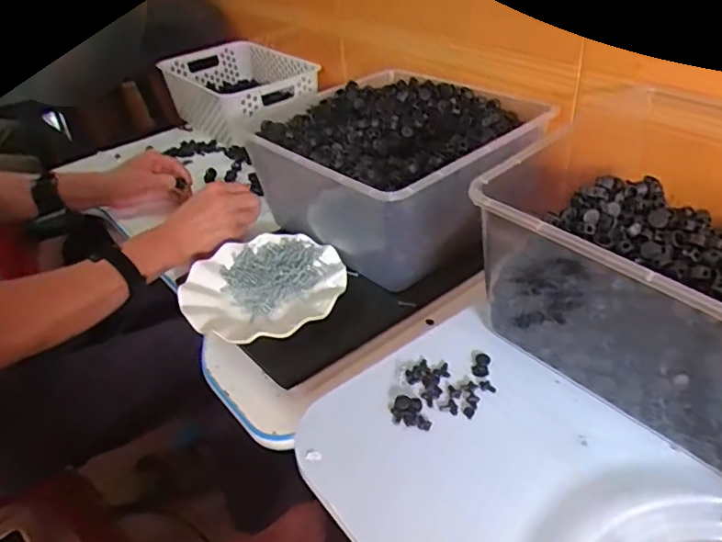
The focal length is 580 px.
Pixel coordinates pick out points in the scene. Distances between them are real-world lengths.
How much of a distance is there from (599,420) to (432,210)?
266 mm

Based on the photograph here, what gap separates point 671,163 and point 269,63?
0.833 metres

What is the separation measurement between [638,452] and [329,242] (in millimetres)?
427

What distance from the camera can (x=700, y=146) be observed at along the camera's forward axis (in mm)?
582

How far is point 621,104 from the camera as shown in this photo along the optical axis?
24.34 inches

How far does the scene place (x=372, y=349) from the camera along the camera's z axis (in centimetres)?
60.6

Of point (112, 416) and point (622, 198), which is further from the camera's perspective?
point (112, 416)

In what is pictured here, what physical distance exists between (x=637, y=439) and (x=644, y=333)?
0.264 feet

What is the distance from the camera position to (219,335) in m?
0.591

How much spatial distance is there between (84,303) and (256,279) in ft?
0.615

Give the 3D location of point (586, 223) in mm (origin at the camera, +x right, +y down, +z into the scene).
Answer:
(209, -44, 541)

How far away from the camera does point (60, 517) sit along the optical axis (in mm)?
1039

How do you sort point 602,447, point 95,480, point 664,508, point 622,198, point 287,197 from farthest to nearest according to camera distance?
1. point 95,480
2. point 287,197
3. point 622,198
4. point 602,447
5. point 664,508

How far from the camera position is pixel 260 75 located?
4.063 feet

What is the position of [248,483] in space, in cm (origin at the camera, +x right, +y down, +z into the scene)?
(-22.8, 43.0, 117.9)

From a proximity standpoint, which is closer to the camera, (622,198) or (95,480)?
(622,198)

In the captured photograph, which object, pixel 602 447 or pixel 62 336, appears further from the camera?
pixel 62 336

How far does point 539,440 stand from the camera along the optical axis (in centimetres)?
43.7

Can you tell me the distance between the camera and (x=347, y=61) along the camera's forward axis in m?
1.005

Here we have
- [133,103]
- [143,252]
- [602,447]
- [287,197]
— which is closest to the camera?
[602,447]

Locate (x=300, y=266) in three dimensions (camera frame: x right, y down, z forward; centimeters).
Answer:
(-7.1, -0.5, 68.7)

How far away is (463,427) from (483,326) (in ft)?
0.351

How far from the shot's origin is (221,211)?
2.416ft
